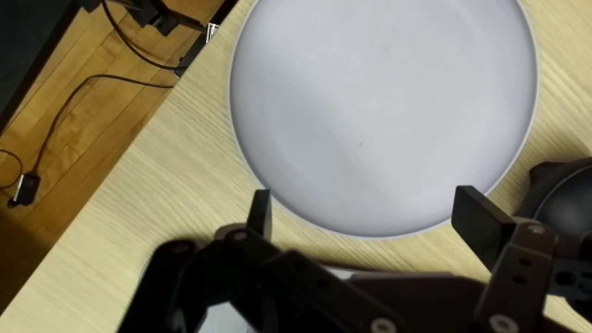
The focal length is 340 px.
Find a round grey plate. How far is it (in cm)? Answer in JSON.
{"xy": [384, 106], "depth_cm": 30.7}
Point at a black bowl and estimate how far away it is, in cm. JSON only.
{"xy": [564, 198], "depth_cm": 28.7}
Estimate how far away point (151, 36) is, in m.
1.021
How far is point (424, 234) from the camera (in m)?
0.335
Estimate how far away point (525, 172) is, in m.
0.313
